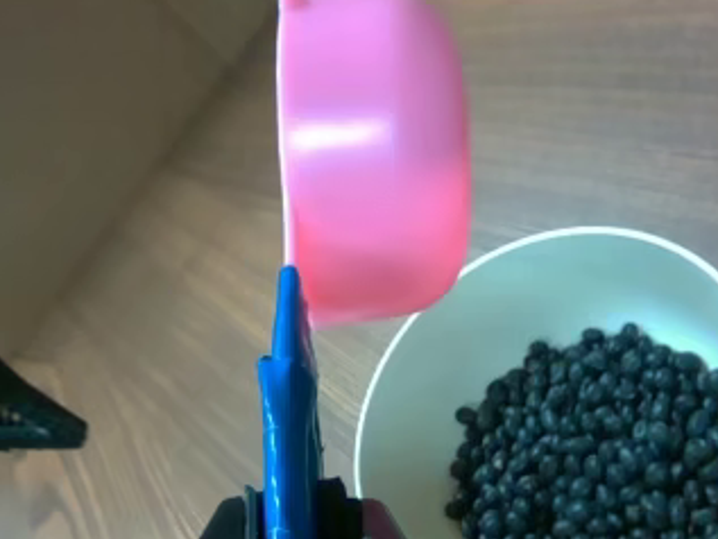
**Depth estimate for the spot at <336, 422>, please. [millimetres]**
494mm.

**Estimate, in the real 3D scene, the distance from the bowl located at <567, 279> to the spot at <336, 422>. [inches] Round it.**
8in.

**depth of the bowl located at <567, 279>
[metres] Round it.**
0.34m.

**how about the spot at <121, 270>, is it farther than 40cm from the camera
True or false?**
True.

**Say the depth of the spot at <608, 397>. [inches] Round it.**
13in.

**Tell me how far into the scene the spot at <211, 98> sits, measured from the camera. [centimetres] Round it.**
96cm.

